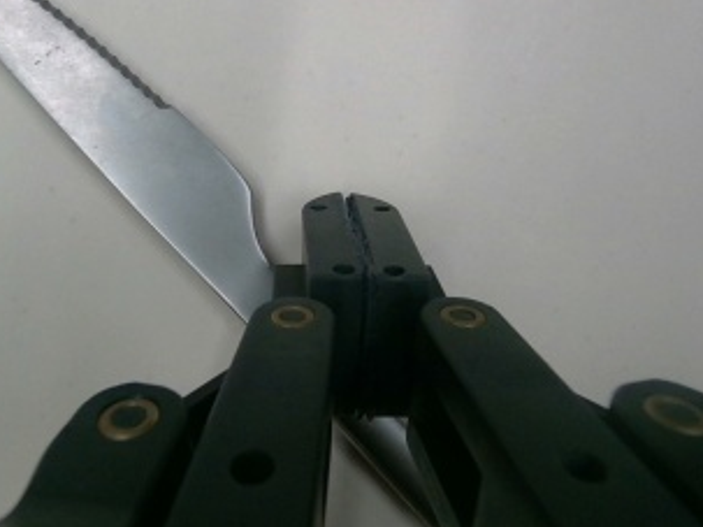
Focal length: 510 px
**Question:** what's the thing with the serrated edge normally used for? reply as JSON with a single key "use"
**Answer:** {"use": "cutting food"}

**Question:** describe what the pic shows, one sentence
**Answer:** A dark gripper with its fingers closed together is positioned over a silver table knife lying diagonally on a plain light grey surface.

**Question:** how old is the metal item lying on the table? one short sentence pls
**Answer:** Can't tell its age from a photo.

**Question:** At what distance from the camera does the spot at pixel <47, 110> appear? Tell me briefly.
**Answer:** Roughly 103 millimeters from the viewpoint.

